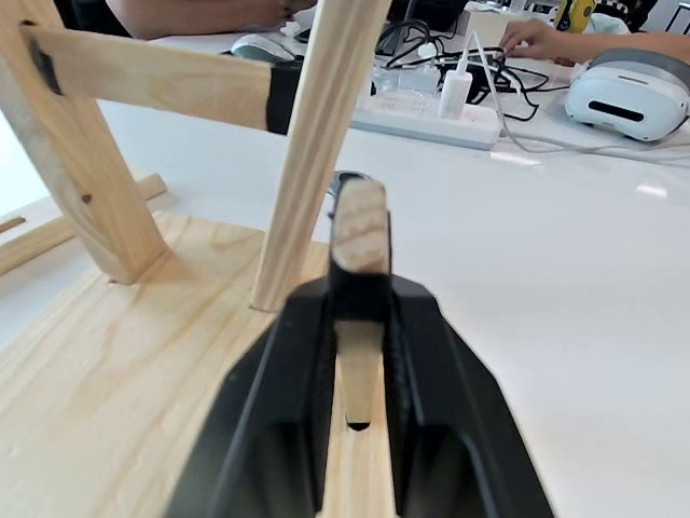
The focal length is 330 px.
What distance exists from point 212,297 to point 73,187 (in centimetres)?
8.8

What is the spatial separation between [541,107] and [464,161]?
291mm

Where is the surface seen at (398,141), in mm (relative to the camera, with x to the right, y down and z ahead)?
(59, -165, 411)

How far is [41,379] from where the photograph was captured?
0.531ft

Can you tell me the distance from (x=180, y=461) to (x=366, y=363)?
107 mm

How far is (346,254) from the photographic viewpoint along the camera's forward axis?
0.075m

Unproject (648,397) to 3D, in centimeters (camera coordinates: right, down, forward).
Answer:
(17.0, 7.1, 18.6)

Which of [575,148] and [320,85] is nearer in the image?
[320,85]

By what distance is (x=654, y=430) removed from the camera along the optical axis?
17.3 cm

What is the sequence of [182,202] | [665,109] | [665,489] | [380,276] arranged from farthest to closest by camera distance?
[665,109] → [182,202] → [665,489] → [380,276]

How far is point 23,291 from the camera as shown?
201 millimetres

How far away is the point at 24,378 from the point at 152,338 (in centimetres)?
5.9

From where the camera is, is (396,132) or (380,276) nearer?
(380,276)

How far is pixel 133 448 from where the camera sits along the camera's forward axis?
14.5cm

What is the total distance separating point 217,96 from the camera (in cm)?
13.3

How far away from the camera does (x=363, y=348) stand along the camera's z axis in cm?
9.0

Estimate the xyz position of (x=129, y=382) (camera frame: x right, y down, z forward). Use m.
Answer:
(-0.112, 0.055, 0.165)

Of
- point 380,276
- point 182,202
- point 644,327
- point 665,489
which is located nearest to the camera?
point 380,276

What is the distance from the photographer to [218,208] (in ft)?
0.916

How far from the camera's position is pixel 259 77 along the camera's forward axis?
12.7 centimetres

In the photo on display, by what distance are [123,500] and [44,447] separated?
0.152 feet

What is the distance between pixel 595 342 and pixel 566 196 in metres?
0.193

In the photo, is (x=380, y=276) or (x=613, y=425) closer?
(x=380, y=276)
